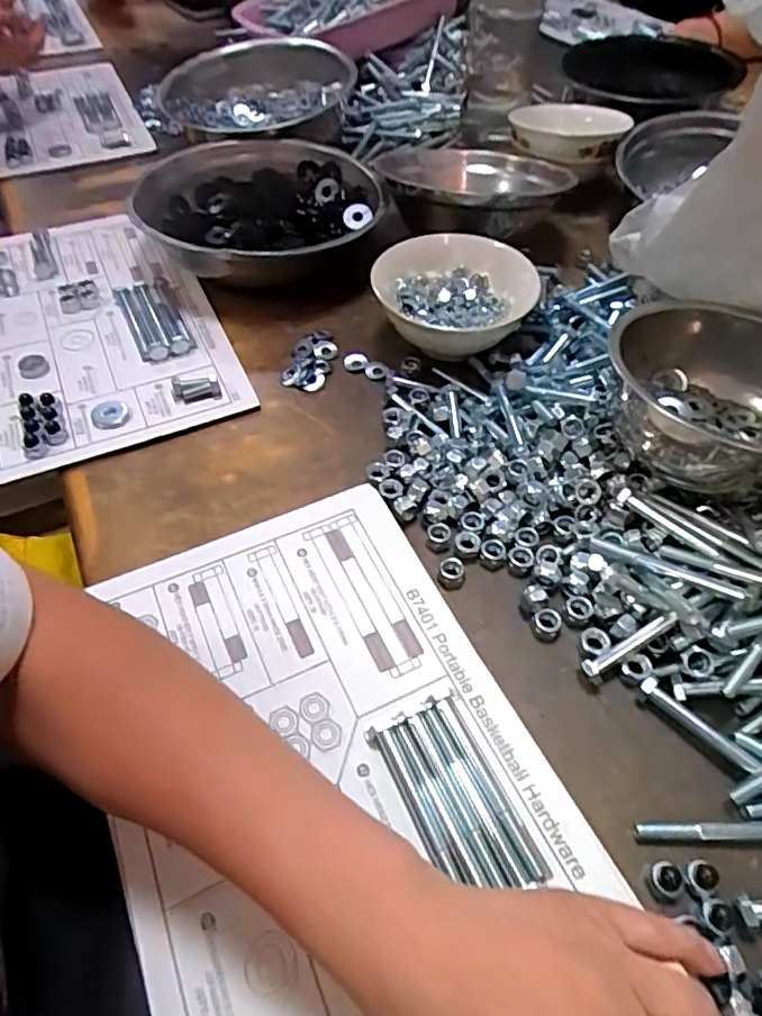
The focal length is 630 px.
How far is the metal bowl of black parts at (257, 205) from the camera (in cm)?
66.1
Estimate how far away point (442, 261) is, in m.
0.547
